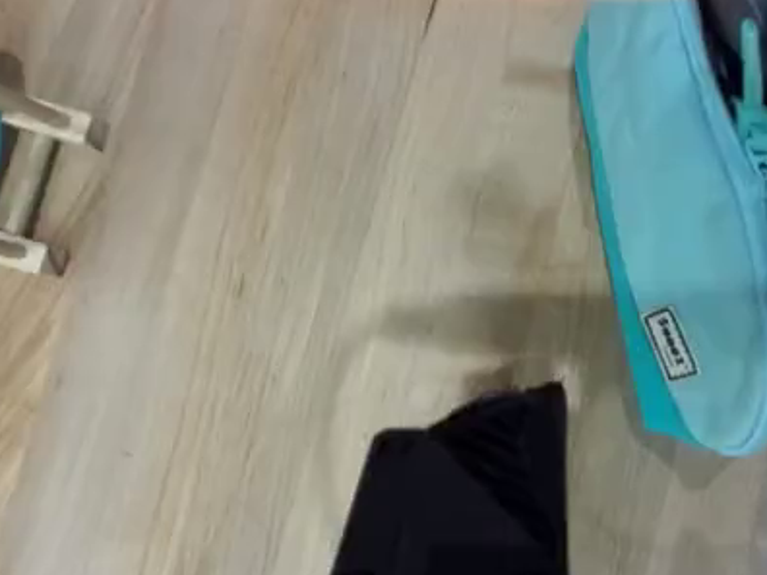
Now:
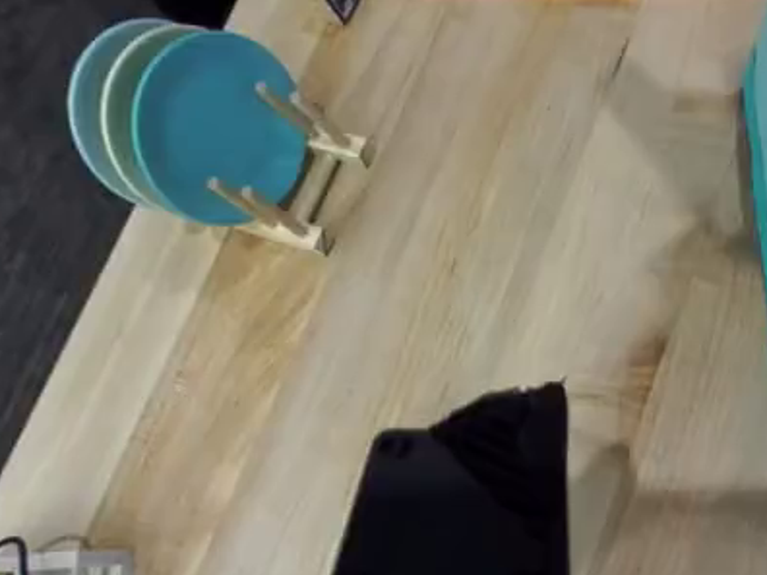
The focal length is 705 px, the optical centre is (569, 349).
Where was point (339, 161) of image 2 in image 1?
[57, 143]
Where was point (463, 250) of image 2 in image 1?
[252, 266]
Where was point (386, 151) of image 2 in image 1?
[124, 128]
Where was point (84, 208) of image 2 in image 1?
out of view
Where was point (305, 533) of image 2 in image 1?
out of view
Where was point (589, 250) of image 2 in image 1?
[413, 265]
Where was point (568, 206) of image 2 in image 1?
[381, 208]
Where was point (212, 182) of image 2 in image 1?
out of view
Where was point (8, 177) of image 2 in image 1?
out of view
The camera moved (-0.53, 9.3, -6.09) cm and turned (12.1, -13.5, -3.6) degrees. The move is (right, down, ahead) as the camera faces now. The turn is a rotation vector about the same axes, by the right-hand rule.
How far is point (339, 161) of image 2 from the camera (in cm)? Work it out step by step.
Same point in image 1: (57, 143)
Lens distortion: small
Corrected for the turn = (57, 143) rotated by (-12.1, 13.5, 3.6) degrees = (298, 291)
Disparity in y = 291 − 161 = 130 px
Pixels from centre = 291 − 349 = -58 px
Depth = (focal length × move down − pixels from centre × move ahead) / disparity = (705 × 9.3 − (-58) × (-6.09)) / 130 = (6556.5 − 353.22) / 130 = 6203.28 / 130 = 47.7 cm
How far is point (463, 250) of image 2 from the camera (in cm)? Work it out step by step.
Same point in image 1: (252, 266)
Lens distortion: small
Corrected for the turn = (252, 266) rotated by (-12.1, 13.5, 3.6) degrees = (438, 403)
Disparity in y = 403 − 250 = 153 px
Pixels from centre = 403 − 349 = 54 px
Depth = (focal length × move down − pixels from centre × move ahead) / disparity = (705 × 9.3 − 54 × (-6.09)) / 153 = (6556.5 − (-328.86)) / 153 = 6885.36 / 153 = 45.0 cm
